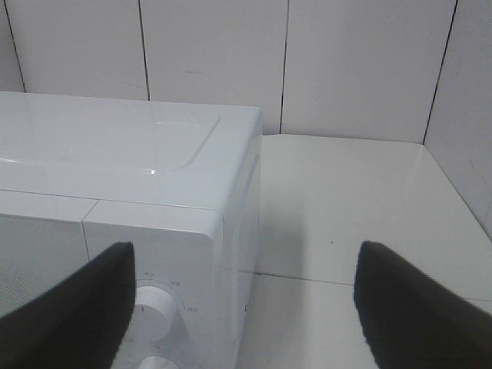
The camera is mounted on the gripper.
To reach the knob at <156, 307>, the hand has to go left.
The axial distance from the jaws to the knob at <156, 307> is 119 mm.
